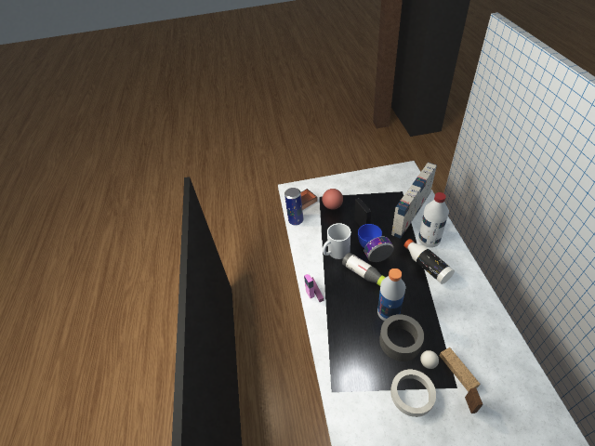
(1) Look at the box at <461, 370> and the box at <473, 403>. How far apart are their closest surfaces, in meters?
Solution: 0.008 metres
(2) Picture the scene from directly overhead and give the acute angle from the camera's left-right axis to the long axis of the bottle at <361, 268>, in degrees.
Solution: 43 degrees
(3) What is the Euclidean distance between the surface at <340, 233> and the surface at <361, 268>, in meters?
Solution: 0.145 metres
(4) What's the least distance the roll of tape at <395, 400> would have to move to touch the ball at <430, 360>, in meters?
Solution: 0.020 metres
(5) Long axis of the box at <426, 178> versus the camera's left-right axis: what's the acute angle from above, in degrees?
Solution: 55 degrees
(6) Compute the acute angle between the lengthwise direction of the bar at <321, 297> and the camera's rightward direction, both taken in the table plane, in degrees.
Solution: 69 degrees
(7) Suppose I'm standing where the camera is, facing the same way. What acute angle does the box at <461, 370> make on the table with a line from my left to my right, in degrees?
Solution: 64 degrees
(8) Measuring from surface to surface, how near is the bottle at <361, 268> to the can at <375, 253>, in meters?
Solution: 0.014 metres
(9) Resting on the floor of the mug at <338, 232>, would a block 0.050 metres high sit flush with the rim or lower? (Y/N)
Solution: Y
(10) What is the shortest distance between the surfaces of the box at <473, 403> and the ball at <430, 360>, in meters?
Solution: 0.086 metres
